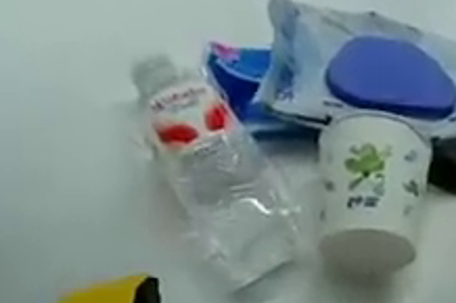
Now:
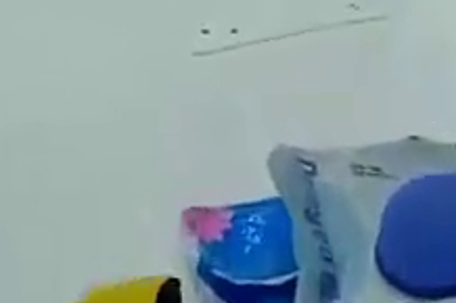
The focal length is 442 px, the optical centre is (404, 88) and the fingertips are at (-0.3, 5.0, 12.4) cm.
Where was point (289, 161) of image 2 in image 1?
[280, 3]
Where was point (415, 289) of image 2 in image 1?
[347, 97]
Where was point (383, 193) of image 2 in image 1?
[342, 39]
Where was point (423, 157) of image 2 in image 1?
[378, 27]
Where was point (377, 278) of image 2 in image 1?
[322, 84]
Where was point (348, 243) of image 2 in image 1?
[307, 59]
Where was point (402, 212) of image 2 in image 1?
[351, 51]
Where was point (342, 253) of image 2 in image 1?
[302, 63]
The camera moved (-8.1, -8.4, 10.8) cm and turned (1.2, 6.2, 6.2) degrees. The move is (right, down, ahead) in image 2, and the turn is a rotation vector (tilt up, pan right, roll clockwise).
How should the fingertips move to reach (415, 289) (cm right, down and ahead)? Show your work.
Same point in image 1: (347, 97)
Lens distortion: too large to triangulate
Estimated depth ~ 20.7 cm
Right of the camera ~ 0.6 cm
Down from the camera ~ 10.2 cm
Offset = (right, down, depth) - fingertips = (0.6, 10.2, 20.7) - (-0.3, 5.0, 12.4) = (0.9, 5.2, 8.3) cm
Between the fingers? no
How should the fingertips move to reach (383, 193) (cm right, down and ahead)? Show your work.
Same point in image 1: (342, 39)
Lens distortion: small
Without the rotation = (342, 39) rotated by (-1.2, -6.2, -6.2) degrees = (288, 57)
Shift in y = 57 - 193 = -136 px
Pixels from centre = 57 - 88 = -31 px
Depth = (focal length * move down - pixels from centre * move ahead) / shift = (442 * (-8.4) - (-31) * 10.8) / (-136) = (-3712.8 - (-334.8)) / (-136) = -3378 / (-136) = 24.8 cm
Right of the camera = (x - centre x) * depth / focal length = (383 - 404) * 24.8 / 442 = -1.2 cm
Down from the camera = (y - centre y) * depth / focal length = (193 - 88) * 24.8 / 442 = 5.9 cm
Offset = (right, down, depth) - fingertips = (-1.2, 5.9, 24.8) - (-0.3, 5.0, 12.4) = (-0.9, 0.9, 12.4) cm
Between the fingers? no
